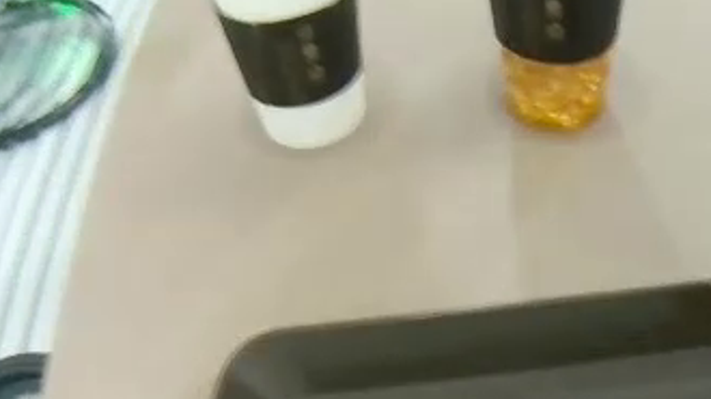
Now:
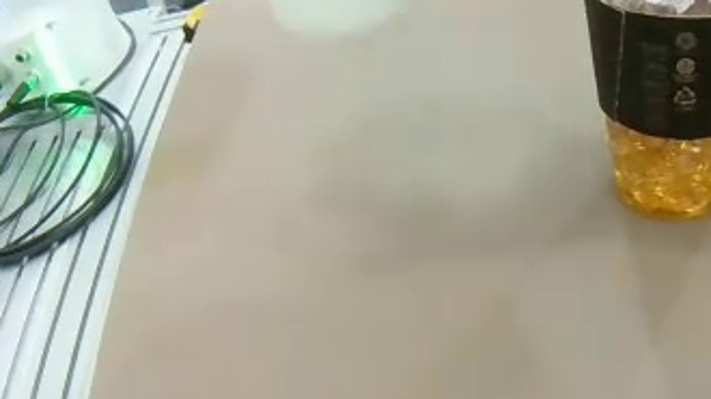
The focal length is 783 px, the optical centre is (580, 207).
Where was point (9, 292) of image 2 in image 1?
[0, 173]
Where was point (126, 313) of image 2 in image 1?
[107, 183]
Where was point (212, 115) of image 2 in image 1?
[188, 23]
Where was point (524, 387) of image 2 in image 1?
[411, 250]
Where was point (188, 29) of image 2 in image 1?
out of view
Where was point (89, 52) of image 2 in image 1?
out of view
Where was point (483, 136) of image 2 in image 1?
[409, 52]
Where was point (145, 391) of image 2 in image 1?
[119, 243]
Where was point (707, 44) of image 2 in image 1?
out of view
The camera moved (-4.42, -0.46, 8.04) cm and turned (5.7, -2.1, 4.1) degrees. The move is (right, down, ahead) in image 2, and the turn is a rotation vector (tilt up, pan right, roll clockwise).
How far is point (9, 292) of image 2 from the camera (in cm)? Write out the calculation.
In image 1: (0, 173)
Lens distortion: too large to triangulate
Depth: about 52.4 cm
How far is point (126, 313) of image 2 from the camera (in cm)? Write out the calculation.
In image 1: (107, 183)
Lens distortion: too large to triangulate
Depth: about 32.0 cm
